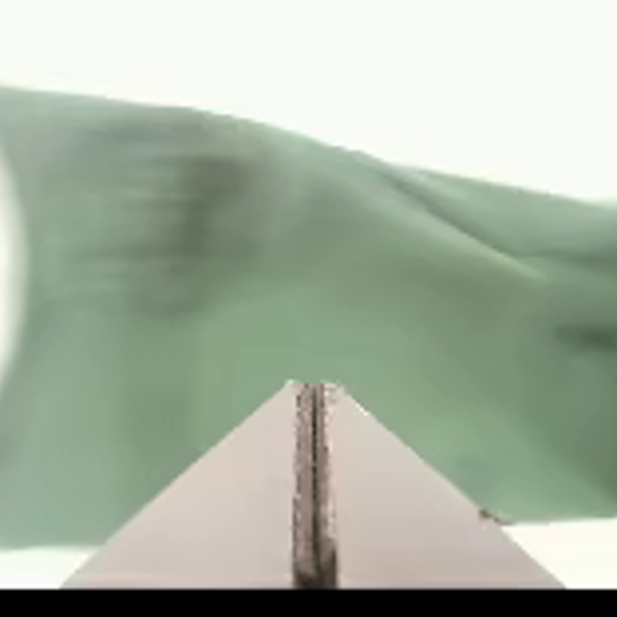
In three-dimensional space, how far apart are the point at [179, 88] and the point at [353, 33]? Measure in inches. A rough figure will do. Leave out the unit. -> 3
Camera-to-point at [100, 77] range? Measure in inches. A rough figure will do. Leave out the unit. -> 13
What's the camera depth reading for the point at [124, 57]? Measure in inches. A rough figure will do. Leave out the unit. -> 13
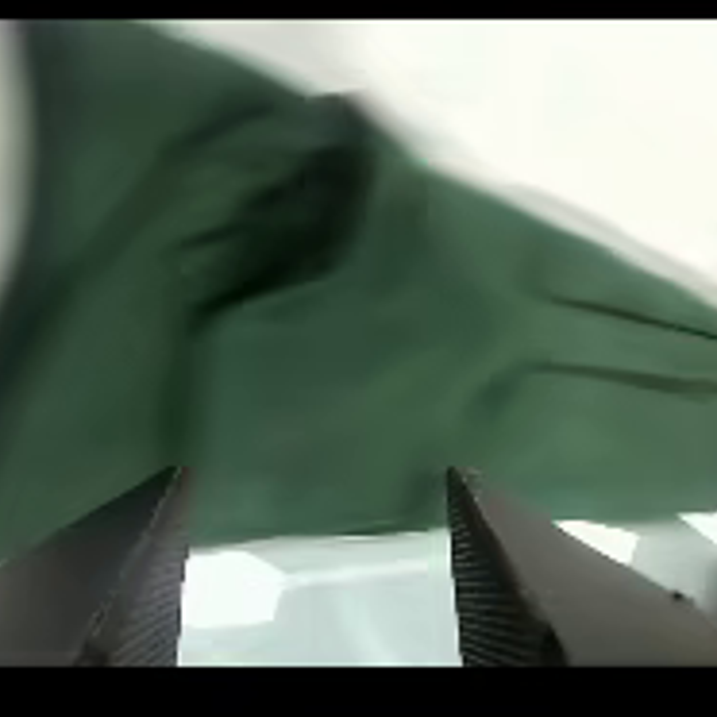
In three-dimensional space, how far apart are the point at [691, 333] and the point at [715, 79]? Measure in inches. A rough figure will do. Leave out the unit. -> 6
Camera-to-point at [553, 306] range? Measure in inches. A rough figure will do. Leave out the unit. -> 18
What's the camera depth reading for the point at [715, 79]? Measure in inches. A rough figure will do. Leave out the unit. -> 19
